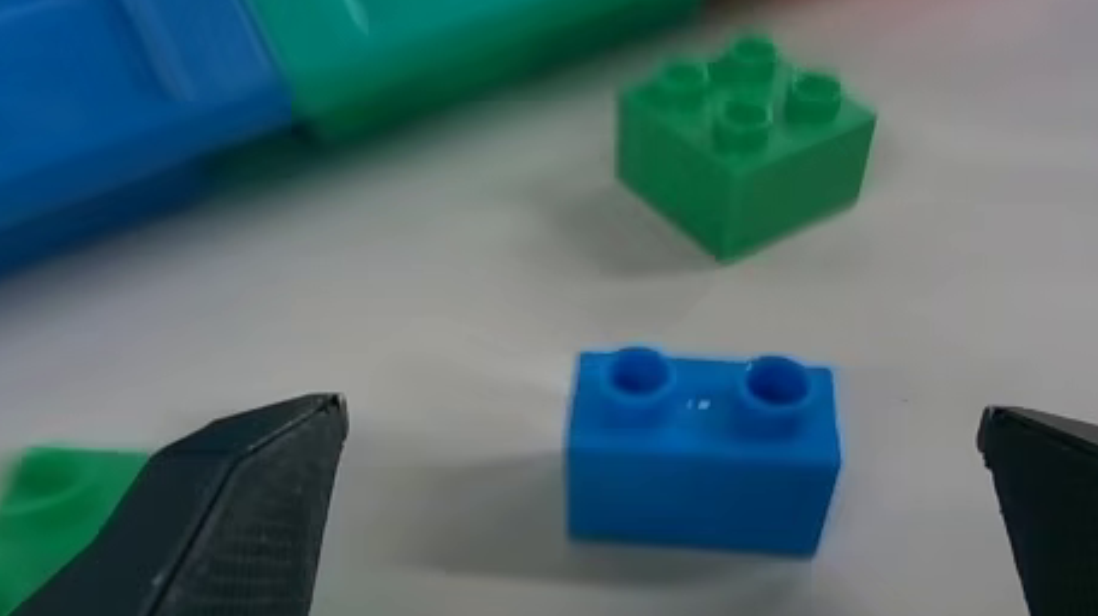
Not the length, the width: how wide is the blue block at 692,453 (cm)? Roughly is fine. My estimate is 3 cm.
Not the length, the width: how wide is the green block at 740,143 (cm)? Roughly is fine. My estimate is 4 cm.
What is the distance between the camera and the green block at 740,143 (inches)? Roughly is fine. Close to 6 in.
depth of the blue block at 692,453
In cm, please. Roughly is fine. Approximately 11 cm.
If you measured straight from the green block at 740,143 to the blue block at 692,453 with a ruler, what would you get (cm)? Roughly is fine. Straight line: 6 cm.
